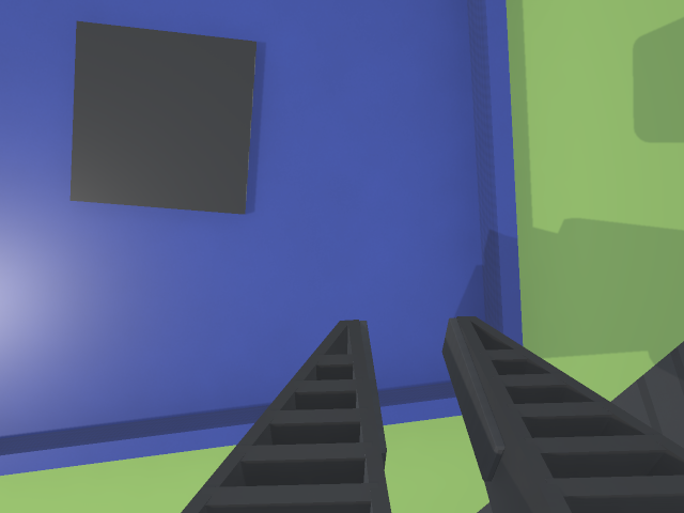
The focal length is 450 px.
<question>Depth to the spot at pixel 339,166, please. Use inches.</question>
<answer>7.3 in, roughly.</answer>
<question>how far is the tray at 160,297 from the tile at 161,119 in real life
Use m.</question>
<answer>It's about 0.070 m.</answer>
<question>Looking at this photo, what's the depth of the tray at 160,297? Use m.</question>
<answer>About 0.178 m from the camera.</answer>
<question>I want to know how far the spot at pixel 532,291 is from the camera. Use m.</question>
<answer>Looks like 0.206 m.</answer>
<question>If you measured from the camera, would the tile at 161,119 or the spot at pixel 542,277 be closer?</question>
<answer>The tile at 161,119 is in front.</answer>
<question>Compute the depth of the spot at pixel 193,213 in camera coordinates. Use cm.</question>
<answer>17.7 cm.</answer>
